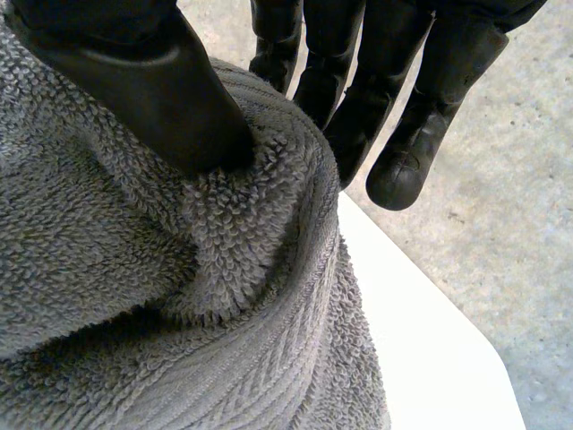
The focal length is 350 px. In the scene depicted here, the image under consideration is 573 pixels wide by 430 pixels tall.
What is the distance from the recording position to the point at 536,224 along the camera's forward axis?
548 millimetres

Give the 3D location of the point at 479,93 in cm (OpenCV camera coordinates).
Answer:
(29.8, -18.0, 53.1)

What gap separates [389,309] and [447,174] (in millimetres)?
257

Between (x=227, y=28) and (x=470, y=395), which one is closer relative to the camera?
(x=470, y=395)

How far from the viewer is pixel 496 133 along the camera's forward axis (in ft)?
1.76

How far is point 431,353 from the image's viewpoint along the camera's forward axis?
17.63 inches

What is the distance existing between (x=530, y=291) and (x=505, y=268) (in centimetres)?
5.4

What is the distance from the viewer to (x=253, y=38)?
2.072 feet

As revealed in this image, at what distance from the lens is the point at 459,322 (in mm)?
585

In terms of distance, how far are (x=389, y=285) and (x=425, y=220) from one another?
0.527 feet

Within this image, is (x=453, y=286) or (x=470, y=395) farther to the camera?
(x=453, y=286)

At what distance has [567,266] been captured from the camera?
1.800 ft

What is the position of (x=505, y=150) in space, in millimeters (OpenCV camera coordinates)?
(342, -94, 538)

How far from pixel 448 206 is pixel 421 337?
0.24 metres

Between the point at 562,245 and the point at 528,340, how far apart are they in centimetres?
17.8

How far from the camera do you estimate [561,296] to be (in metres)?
0.56

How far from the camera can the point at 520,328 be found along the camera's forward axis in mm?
597

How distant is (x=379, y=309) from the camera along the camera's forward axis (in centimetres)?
44.2

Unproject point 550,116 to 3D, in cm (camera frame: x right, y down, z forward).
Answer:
(38.7, -13.9, 50.7)

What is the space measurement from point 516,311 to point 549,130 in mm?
299
